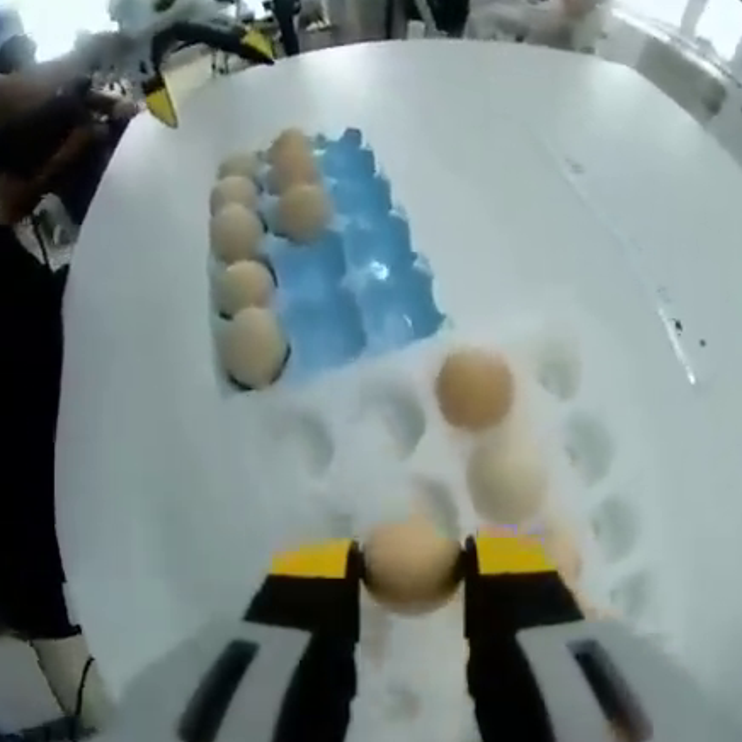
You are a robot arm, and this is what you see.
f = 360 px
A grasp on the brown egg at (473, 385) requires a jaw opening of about 4.0cm.
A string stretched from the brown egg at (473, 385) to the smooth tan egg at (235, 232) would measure 18.1cm.
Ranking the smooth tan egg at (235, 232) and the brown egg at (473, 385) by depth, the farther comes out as the smooth tan egg.
